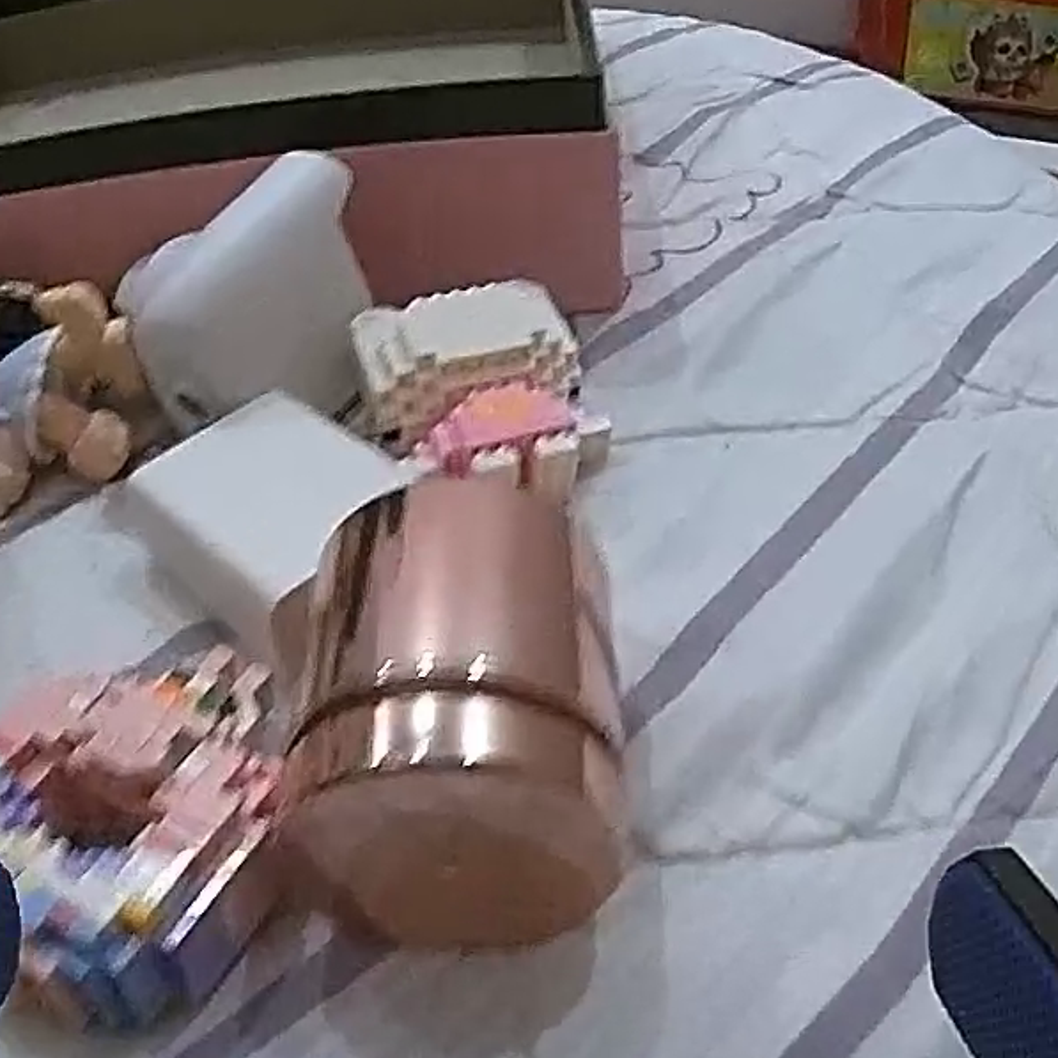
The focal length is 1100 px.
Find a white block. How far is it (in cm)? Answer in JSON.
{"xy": [259, 521], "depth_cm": 18.7}
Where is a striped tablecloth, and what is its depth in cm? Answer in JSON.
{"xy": [931, 576], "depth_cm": 18.4}
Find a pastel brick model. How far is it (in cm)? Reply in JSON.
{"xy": [133, 844], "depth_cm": 14.0}
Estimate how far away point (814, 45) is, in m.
1.299
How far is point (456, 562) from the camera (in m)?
0.147
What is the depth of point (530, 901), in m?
0.136
